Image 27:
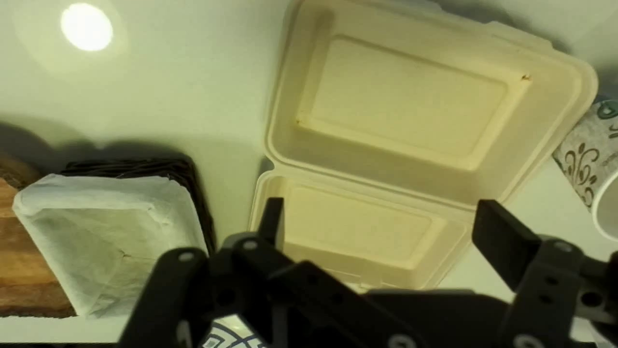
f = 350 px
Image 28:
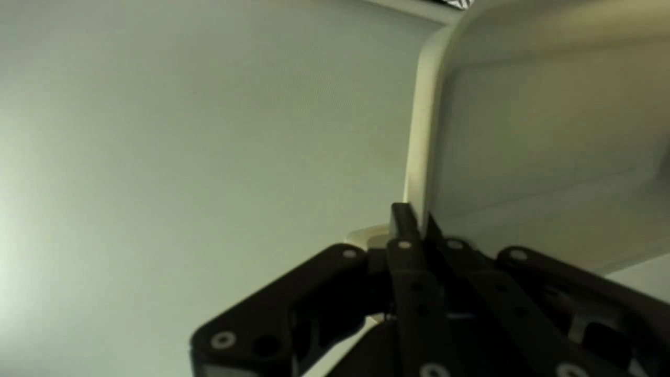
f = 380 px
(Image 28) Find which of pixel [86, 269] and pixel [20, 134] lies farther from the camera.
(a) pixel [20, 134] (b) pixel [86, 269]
(a)
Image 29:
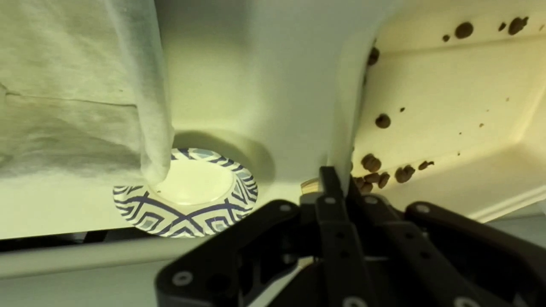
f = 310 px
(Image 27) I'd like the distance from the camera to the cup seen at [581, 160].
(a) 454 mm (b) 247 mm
(b)
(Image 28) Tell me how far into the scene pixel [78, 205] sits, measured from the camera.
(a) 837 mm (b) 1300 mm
(a)
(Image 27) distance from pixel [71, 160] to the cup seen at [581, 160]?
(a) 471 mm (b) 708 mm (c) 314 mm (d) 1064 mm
(a)
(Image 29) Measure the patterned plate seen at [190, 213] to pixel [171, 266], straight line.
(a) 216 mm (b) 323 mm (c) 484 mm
(b)
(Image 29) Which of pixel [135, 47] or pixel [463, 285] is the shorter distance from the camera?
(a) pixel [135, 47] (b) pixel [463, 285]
(b)
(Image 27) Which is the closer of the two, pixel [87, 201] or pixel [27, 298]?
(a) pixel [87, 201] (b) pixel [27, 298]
(a)
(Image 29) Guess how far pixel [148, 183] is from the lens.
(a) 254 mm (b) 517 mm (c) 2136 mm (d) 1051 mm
(a)
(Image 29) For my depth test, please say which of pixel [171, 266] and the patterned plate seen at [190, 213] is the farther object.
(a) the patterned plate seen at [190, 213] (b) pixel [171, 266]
(a)
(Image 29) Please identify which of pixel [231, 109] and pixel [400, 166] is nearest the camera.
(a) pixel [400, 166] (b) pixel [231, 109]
(a)
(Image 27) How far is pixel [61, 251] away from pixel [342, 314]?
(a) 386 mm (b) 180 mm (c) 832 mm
(a)
